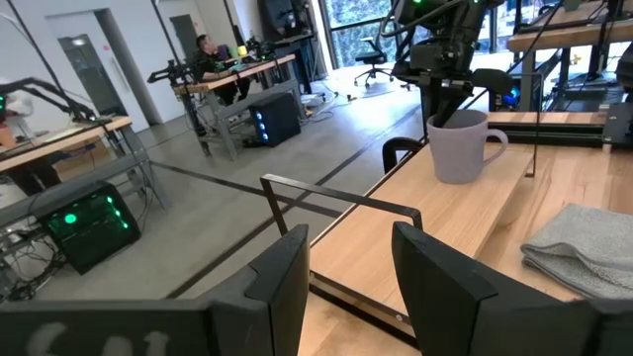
Which gripper-frame move puts the fingers right at the grey cloth located at 579,248?

right by 28.7 cm, down by 14.2 cm, forward by 22.0 cm

Does the TCP fall short of the pale lavender mug after 20 cm along its heading? Reply YES or NO.

YES

Work out how far left or right the pale lavender mug is from the claw.

right by 19.6 cm

